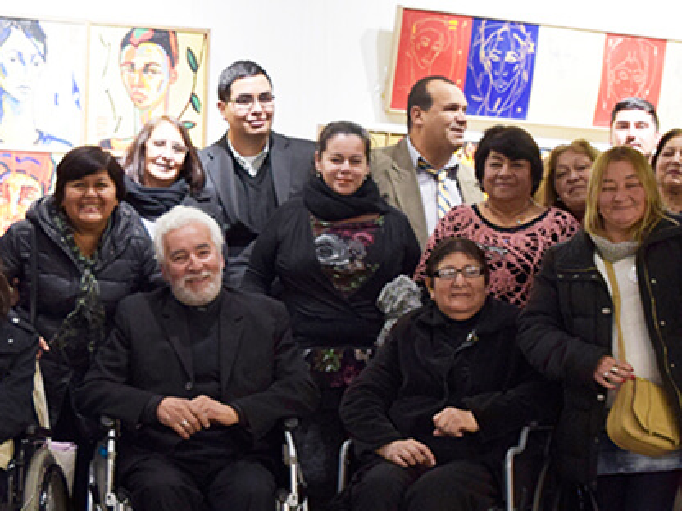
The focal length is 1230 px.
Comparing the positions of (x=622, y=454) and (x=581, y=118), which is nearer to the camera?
(x=622, y=454)

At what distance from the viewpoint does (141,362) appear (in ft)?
11.3

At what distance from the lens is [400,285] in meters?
3.68

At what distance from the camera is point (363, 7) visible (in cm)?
502

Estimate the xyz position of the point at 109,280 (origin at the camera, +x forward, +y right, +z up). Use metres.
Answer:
(3.61, -0.69, -0.08)

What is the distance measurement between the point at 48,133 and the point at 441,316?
6.06ft

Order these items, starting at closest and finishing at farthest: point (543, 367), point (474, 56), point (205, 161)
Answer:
point (543, 367), point (205, 161), point (474, 56)

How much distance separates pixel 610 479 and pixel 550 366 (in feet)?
1.31

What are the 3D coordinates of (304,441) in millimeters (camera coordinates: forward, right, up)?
(3633, -110, -552)

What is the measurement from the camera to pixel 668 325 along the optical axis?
3233 mm

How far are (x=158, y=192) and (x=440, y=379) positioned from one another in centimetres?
113

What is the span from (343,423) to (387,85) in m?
1.88

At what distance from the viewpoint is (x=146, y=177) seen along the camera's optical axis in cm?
407

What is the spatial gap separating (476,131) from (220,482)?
2356 millimetres

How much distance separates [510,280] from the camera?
11.9ft

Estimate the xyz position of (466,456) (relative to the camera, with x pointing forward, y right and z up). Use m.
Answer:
(3.41, 0.35, -0.56)

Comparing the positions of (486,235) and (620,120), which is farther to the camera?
(620,120)

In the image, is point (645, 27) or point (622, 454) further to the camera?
point (645, 27)

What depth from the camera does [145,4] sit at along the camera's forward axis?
15.3 feet

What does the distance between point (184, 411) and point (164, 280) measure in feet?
1.61

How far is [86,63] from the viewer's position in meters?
4.58

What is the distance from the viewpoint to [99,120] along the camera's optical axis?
4.61m

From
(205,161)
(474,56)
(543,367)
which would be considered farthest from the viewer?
(474,56)
